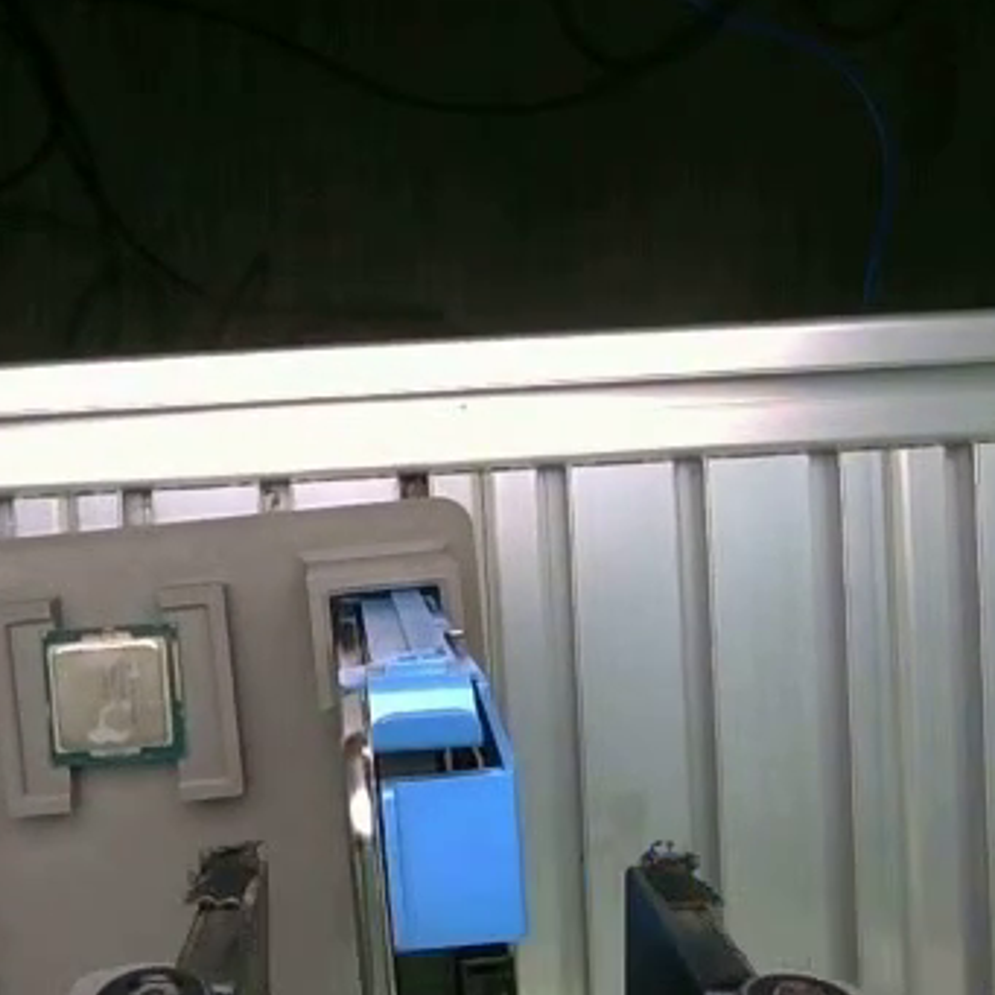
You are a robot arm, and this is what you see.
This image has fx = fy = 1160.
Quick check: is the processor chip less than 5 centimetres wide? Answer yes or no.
Yes

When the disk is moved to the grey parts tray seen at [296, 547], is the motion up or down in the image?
Up

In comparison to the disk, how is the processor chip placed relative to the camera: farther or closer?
Farther

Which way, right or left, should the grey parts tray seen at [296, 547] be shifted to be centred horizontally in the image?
Right

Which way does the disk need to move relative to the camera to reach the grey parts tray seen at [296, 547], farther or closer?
Farther

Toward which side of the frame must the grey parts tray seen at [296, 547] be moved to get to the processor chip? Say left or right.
Left

